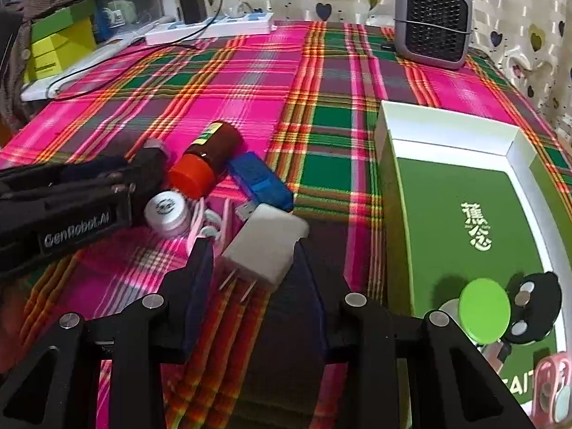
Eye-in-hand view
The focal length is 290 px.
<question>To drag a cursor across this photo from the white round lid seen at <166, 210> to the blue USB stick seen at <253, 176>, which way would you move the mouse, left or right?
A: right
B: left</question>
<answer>A</answer>
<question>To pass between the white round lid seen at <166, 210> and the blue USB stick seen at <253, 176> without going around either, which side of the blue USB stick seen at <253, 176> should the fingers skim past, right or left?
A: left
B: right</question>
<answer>A</answer>
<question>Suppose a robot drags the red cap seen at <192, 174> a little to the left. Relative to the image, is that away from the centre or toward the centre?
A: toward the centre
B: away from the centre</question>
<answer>B</answer>
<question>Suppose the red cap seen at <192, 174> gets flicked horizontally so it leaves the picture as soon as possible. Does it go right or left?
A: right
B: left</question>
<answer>B</answer>
